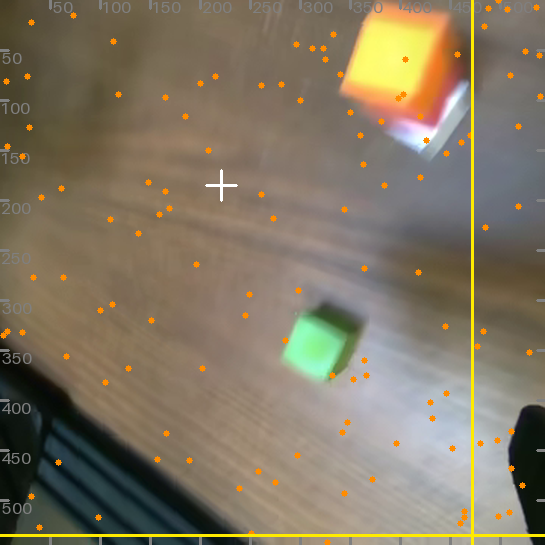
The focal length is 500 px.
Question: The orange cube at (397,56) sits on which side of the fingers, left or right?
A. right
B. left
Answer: A.

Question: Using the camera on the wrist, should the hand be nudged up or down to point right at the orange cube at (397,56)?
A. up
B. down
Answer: A.

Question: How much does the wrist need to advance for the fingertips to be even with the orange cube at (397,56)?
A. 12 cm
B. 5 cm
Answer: A.

